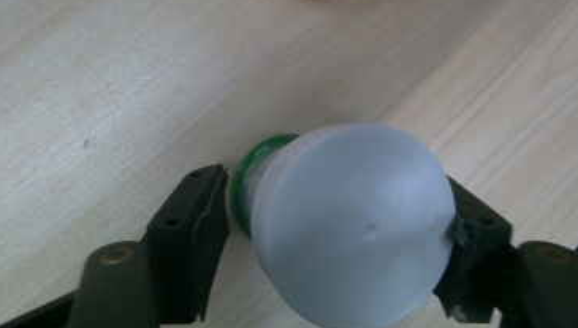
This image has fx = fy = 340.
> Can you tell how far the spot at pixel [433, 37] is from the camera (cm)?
13.0 cm
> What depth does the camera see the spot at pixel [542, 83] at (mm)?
147 mm
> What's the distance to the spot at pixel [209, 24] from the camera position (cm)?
10.7 cm
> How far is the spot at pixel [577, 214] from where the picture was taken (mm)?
156 mm
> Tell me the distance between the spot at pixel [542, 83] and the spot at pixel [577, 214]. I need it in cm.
6.2 cm
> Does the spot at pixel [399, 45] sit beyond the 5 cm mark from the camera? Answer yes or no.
yes
